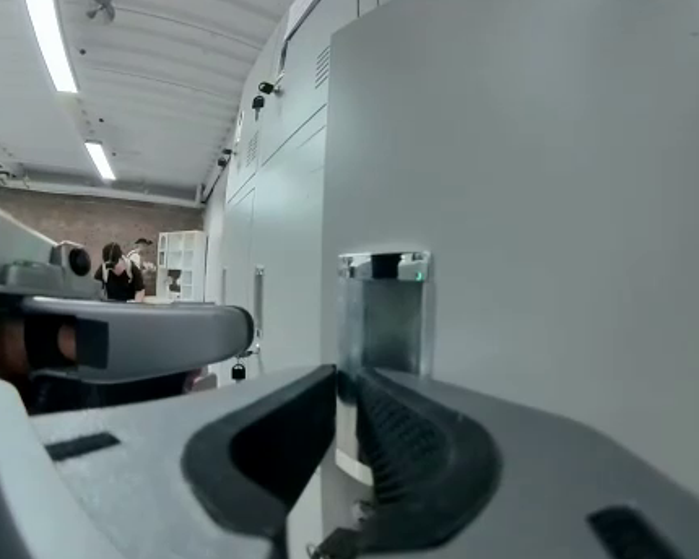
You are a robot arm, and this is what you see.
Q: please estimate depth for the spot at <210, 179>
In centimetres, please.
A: The spot at <210, 179> sits about 362.1cm away.
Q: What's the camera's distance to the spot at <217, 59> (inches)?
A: Somewhere near 52.9in.
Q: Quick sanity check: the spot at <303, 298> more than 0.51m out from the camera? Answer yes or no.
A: No
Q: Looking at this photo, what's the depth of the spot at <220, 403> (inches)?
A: Roughly 2.8in from the viewpoint.
